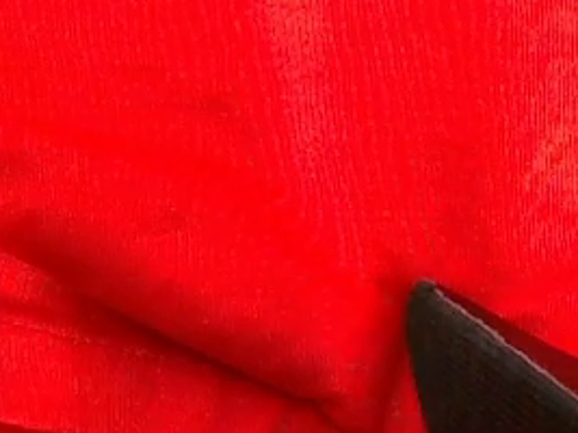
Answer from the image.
[request] Camera distance of the spot at column 494, row 165? Answer in a sentence.
[reply] Measured from the camera, the spot at column 494, row 165 is 14.1 centimeters away.
[request] Is the gap between the camera and the spot at column 63, row 278 smaller than 20 centimeters?
[reply] Yes
[request] what's the real distance the spot at column 384, row 351 to the spot at column 120, row 252
Answer in a sentence.
[reply] As the crow flies, the spot at column 384, row 351 to the spot at column 120, row 252 is 4.6 centimeters.
[request] Estimate the distance that separates the spot at column 63, row 278 and the spot at column 276, row 312. Answer in a sentence.
[reply] A straight line from the spot at column 63, row 278 to the spot at column 276, row 312 would be 3.4 centimeters long.
[request] How long would a straight line from the spot at column 494, row 165 to the spot at column 529, row 126 be? Answer in a sentence.
[reply] The vector from the spot at column 494, row 165 to the spot at column 529, row 126 has a length of 0.9 centimeters.
[request] What is the distance between the camera and the spot at column 384, row 351? Answer in a sentence.
[reply] From where the picture was taken, the spot at column 384, row 351 is about 14.2 centimeters away.
[request] Say the depth of the spot at column 120, row 252. Answer in a sentence.
[reply] By my estimate, the spot at column 120, row 252 is 13.1 centimeters from the camera.
[request] Could you check if the spot at column 529, row 126 is closer to the camera than 6 centimeters?
[reply] No
